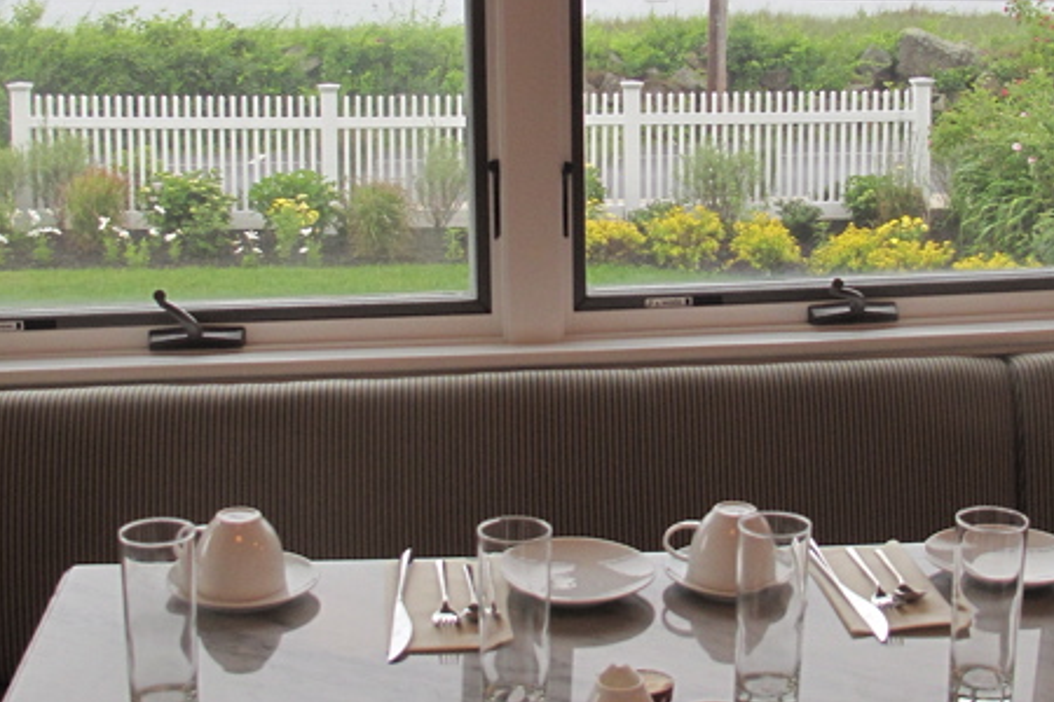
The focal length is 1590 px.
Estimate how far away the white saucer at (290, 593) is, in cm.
198.7
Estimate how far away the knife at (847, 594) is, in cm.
199.5
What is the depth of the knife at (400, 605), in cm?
189.9
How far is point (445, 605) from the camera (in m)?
1.948
